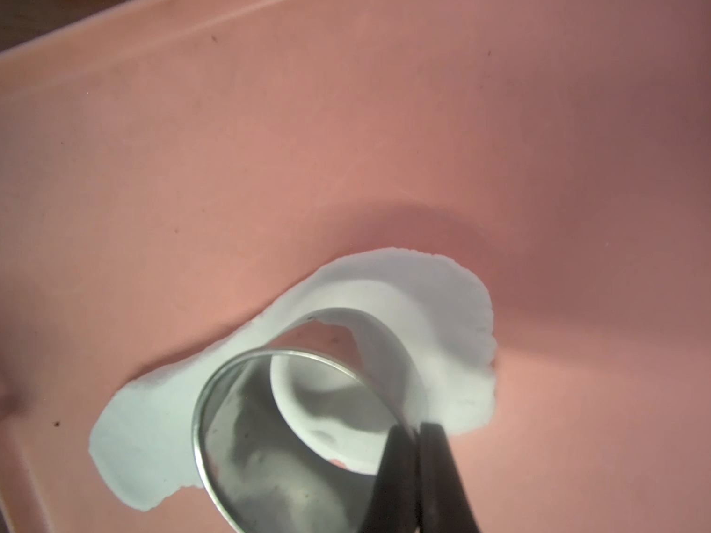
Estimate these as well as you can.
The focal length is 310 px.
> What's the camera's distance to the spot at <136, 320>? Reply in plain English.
The z-distance from the camera to the spot at <136, 320> is 6.9 in.
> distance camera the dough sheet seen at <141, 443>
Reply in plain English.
From the lens, the dough sheet seen at <141, 443> is about 7.2 in away.
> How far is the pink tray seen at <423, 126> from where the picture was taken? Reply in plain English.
The pink tray seen at <423, 126> lies at roughly 4.9 in from the camera.
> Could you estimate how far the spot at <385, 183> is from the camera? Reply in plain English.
In camera coordinates, the spot at <385, 183> has a depth of 5.2 in.
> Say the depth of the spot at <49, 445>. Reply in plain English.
As far as I can tell, the spot at <49, 445> is 8.1 in from the camera.
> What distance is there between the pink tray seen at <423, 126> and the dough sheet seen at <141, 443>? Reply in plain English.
distance from the pink tray seen at <423, 126> to the dough sheet seen at <141, 443> is roughly 8.1 in
